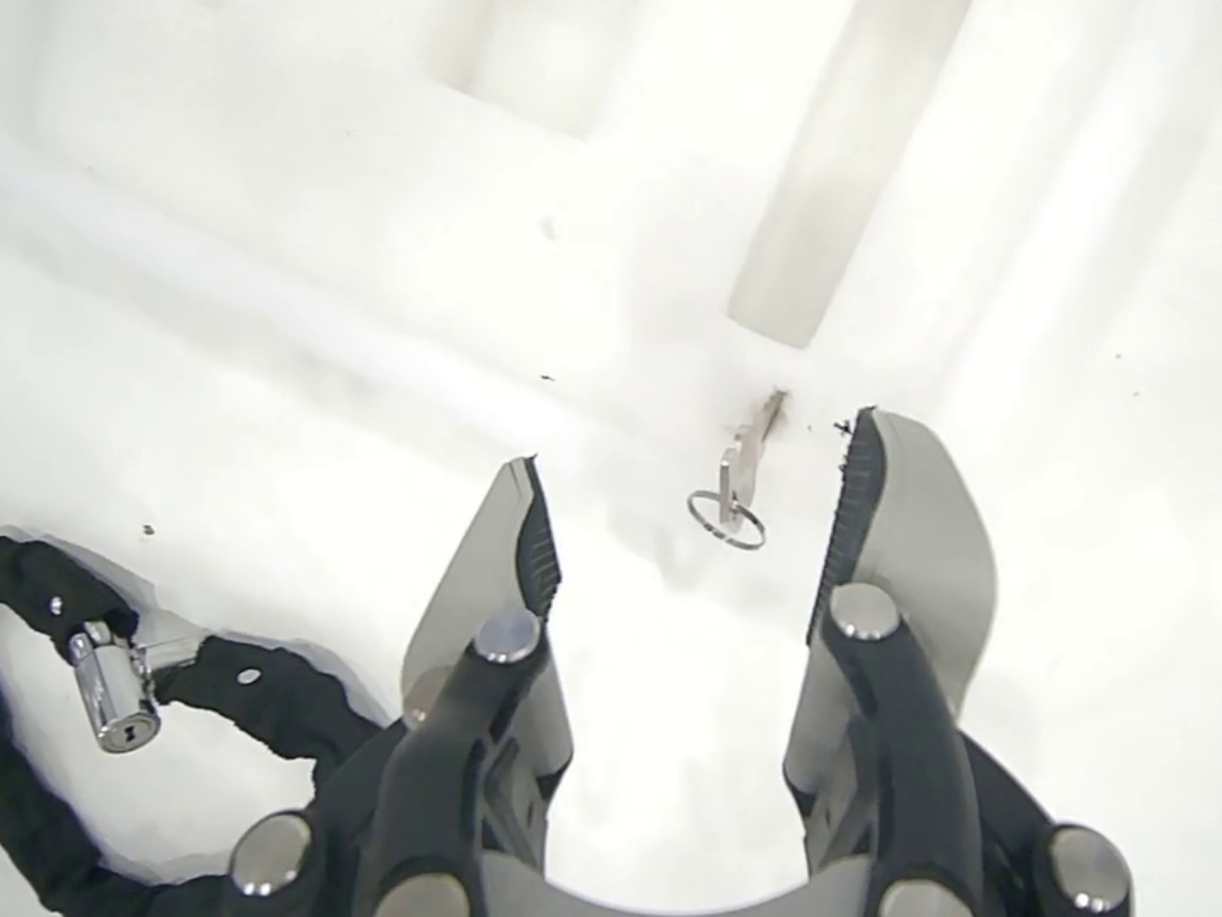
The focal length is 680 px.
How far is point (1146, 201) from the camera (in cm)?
17.8
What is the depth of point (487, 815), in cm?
7.0
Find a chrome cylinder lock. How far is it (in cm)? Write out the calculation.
Pixel: (110, 670)
Edges: (82, 696), (146, 674)
Size in the image = sqrt((146 - 82)^2 + (696 - 674)^2) = 68 px
Real size: about 2.1 cm
Distance = focal length * real size / size in the image = 680 * 2.1 / 68 = 21.0 cm
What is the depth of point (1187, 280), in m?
0.181
